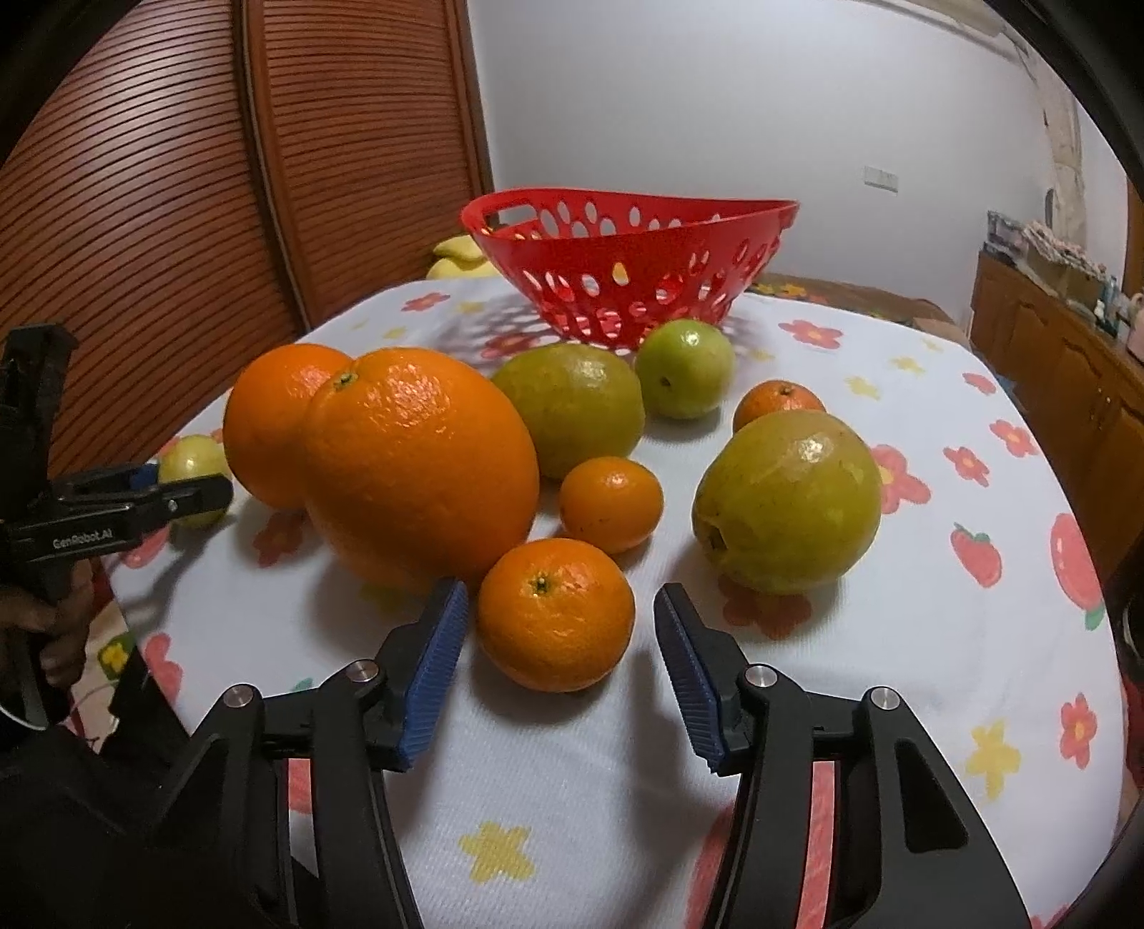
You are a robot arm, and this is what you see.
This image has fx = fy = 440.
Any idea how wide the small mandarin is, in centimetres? 4.3 centimeters
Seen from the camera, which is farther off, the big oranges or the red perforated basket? the red perforated basket
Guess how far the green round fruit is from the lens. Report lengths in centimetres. 19.4 centimeters
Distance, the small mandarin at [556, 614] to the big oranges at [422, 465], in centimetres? 5.0 centimeters
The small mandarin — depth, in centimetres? 10.4 centimeters
